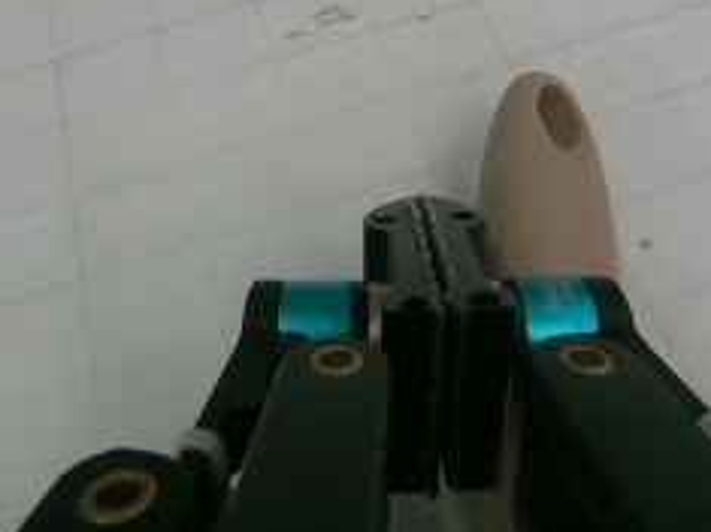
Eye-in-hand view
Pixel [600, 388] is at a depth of 5.4 cm.
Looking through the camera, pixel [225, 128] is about 13.6 cm away.
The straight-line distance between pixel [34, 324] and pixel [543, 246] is 9.1 cm.
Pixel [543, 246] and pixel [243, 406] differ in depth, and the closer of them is pixel [243, 406].
